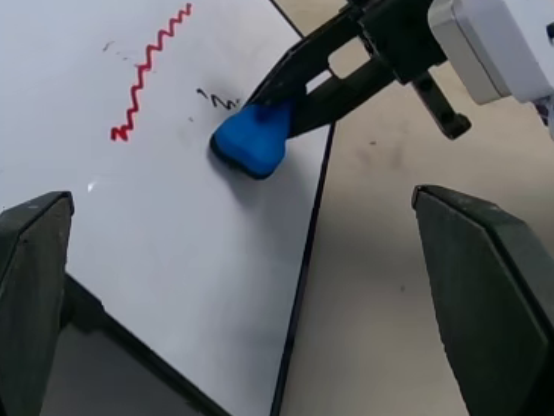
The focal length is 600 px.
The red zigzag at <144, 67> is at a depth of 6 inches.
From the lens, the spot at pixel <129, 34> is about 6 inches away.
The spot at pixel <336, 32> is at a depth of 7 inches.
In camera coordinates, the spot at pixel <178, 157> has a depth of 6 inches.
